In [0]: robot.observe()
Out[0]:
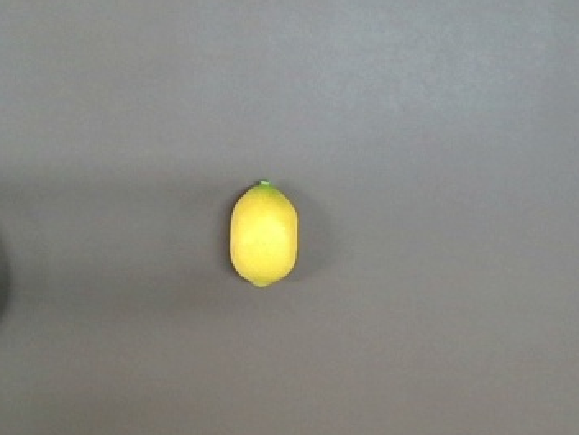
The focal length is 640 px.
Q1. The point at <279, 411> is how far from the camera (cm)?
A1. The photo places the point at <279, 411> at a depth of 62.3 cm.

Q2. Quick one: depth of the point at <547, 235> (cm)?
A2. Seen from the camera, the point at <547, 235> lies at a depth of 59.0 cm.

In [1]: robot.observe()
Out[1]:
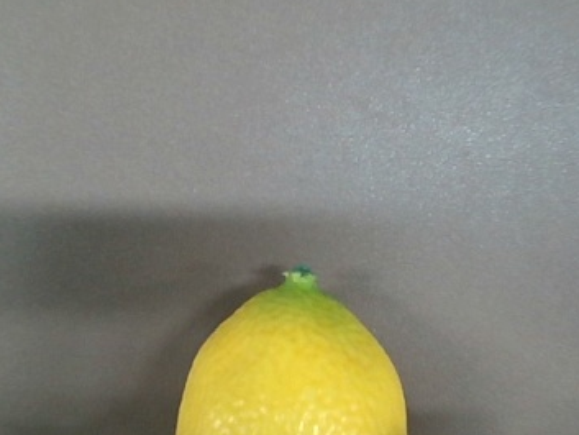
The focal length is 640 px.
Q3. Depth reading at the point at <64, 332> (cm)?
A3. The photo places the point at <64, 332> at a depth of 19.2 cm.

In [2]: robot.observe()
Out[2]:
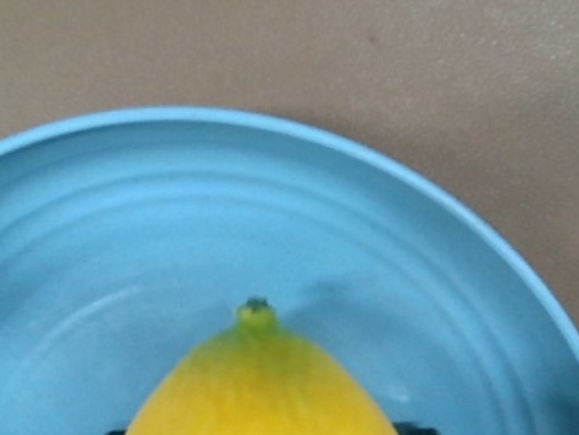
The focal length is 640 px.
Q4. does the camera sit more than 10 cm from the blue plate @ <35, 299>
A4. Yes

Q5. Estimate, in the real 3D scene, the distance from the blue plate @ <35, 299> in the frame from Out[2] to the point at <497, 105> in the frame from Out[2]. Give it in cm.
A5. Straight-line distance, the blue plate @ <35, 299> in the frame from Out[2] to the point at <497, 105> in the frame from Out[2]: 12.2 cm.

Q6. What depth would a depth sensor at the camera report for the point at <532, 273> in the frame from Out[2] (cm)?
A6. From the lens, the point at <532, 273> in the frame from Out[2] is about 13.5 cm away.

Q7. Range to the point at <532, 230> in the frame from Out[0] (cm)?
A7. Seen from the camera, the point at <532, 230> in the frame from Out[0] lies at a depth of 58.9 cm.

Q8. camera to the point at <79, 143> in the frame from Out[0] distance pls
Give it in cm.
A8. The camera sees the point at <79, 143> in the frame from Out[0] at a depth of 58.1 cm.

